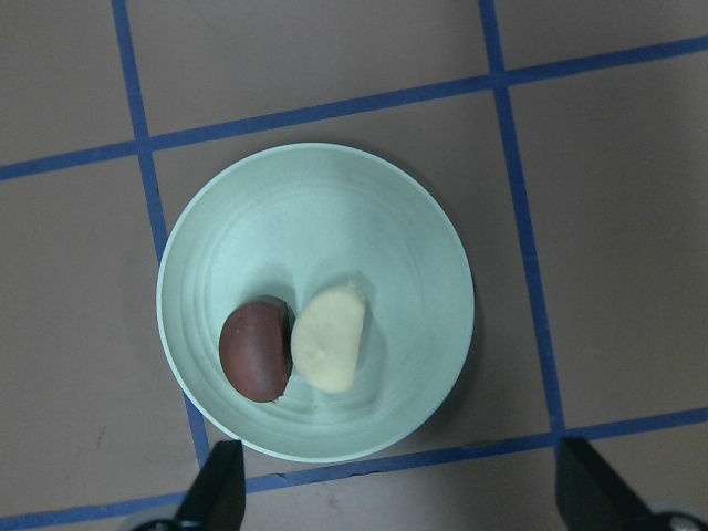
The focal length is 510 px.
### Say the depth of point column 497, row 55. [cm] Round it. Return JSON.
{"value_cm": 33}

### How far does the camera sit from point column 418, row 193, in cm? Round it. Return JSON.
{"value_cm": 32}

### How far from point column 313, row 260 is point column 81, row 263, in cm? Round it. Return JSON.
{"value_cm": 16}

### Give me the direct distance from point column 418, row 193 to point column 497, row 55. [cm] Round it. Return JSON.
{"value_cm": 10}

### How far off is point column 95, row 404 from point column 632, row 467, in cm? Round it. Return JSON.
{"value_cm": 36}

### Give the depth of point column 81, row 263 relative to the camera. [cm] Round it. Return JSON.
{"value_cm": 34}

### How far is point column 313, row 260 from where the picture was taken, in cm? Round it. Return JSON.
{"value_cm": 33}

